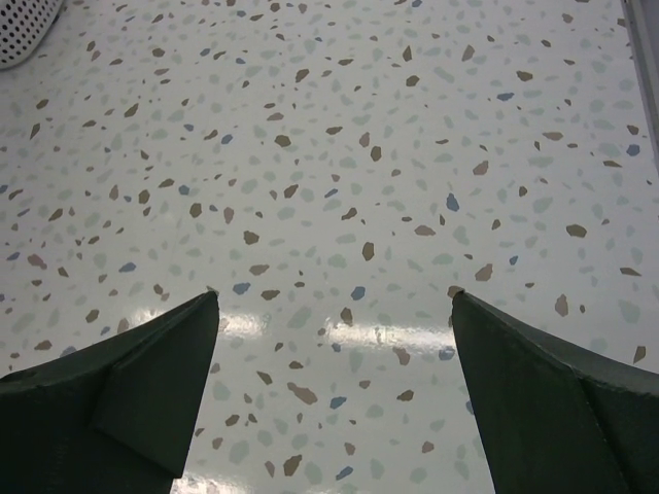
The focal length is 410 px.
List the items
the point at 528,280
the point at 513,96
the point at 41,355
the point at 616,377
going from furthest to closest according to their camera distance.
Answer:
the point at 513,96 → the point at 41,355 → the point at 528,280 → the point at 616,377

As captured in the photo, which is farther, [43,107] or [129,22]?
[129,22]

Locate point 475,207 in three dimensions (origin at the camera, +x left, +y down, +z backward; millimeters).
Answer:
(-143, -48, -420)

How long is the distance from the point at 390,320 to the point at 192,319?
11.25 inches

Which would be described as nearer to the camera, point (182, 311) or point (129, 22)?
point (182, 311)

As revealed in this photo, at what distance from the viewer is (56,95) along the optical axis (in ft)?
1.821

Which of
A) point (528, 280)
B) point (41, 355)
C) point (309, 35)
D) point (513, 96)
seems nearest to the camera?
point (528, 280)

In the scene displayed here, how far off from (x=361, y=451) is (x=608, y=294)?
26.7cm

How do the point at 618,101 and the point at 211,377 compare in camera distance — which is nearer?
the point at 211,377

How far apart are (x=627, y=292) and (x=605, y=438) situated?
381 mm

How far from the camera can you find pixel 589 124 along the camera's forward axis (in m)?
0.440

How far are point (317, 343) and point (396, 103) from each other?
0.294m

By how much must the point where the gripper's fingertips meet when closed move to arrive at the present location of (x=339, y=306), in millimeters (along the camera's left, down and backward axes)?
(-3, 34, -249)

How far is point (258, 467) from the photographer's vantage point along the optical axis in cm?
35.4

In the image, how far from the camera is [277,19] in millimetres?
558

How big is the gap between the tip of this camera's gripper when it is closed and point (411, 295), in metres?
0.257

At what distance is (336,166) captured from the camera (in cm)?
45.9

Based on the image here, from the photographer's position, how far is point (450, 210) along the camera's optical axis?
1.386 feet

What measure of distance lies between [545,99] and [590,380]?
1.564 ft

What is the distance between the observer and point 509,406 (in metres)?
0.100

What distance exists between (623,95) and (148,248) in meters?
0.557

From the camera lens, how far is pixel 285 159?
47.0cm

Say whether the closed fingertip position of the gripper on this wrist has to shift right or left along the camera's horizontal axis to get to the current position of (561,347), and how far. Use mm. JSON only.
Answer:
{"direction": "right", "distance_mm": 53}

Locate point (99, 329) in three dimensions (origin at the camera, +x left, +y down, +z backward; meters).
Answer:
(0.249, 0.080, -0.419)

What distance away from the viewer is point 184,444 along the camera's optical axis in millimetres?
116

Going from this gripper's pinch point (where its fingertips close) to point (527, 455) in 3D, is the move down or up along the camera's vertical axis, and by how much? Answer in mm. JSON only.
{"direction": "down", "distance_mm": 28}

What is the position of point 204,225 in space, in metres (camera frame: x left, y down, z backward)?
(0.148, -0.031, -0.450)
